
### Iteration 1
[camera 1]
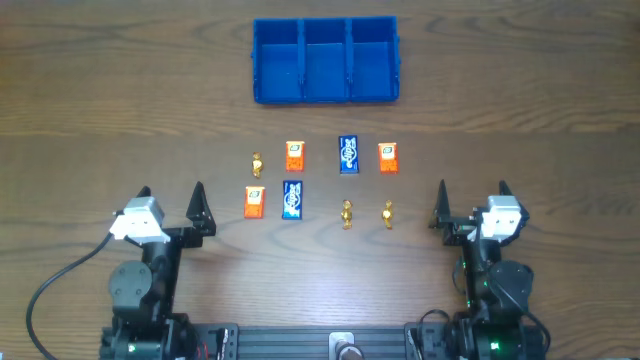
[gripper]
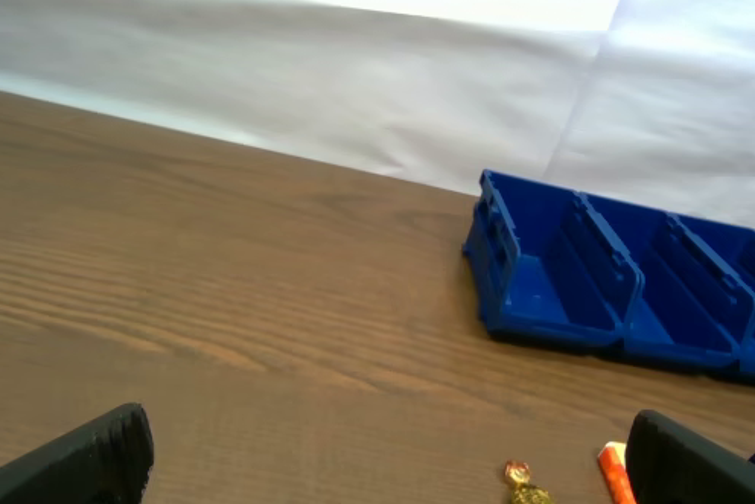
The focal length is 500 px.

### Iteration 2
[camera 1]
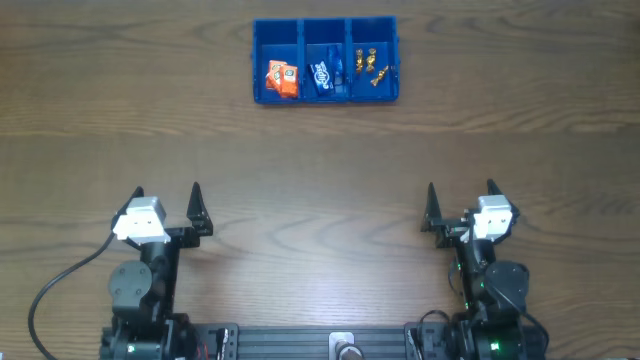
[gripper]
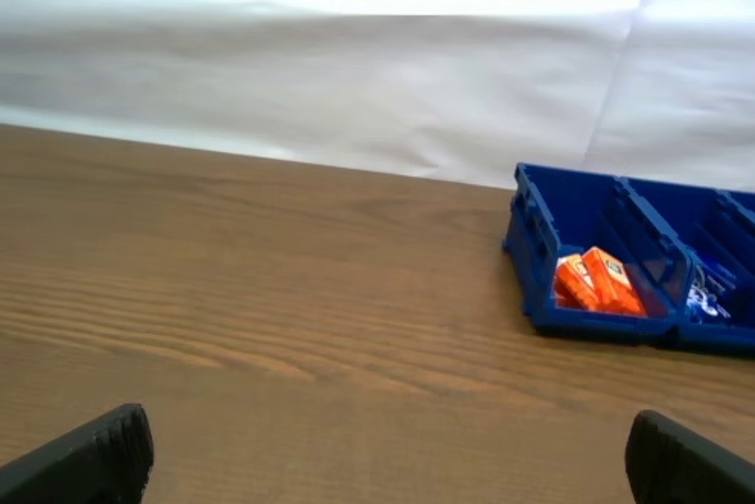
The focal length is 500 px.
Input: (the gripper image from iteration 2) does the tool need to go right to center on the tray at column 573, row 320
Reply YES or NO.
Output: YES
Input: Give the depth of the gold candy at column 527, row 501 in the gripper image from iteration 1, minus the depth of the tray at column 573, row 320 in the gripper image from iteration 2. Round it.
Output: -0.09 m
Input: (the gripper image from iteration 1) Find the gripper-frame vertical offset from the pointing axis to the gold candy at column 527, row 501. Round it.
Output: down 0.17 m
